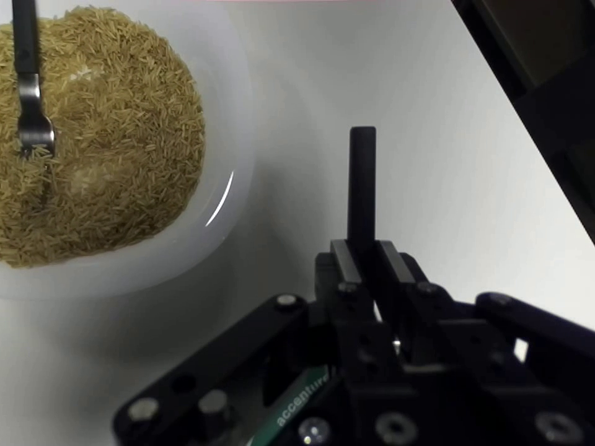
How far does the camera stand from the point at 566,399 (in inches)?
3.06

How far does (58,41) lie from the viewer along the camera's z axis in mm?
275

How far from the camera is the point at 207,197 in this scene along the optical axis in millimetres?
259

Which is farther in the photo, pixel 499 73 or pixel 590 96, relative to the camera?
pixel 499 73

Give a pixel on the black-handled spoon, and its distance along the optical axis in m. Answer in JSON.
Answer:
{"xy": [362, 186], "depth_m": 0.168}

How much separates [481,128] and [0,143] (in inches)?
12.90

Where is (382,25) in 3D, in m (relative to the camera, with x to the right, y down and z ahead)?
(0.064, -0.149, 0.322)

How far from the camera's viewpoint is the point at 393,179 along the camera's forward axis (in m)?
0.302

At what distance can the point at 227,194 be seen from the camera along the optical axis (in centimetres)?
25.7

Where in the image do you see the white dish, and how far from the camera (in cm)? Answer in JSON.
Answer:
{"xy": [228, 123], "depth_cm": 26.8}

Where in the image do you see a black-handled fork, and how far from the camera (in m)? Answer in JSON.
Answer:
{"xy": [30, 93], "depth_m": 0.257}

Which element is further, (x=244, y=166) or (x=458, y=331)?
(x=244, y=166)

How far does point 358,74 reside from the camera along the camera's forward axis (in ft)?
1.025

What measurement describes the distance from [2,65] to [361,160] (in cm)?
24.4

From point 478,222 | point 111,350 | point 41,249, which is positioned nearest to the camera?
point 41,249

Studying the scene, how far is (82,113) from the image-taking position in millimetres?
270

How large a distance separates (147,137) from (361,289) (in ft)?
0.657

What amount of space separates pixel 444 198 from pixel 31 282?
0.266m

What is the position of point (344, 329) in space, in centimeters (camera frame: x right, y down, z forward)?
(1.1, 2.5, 9.9)

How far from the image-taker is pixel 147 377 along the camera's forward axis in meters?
0.260
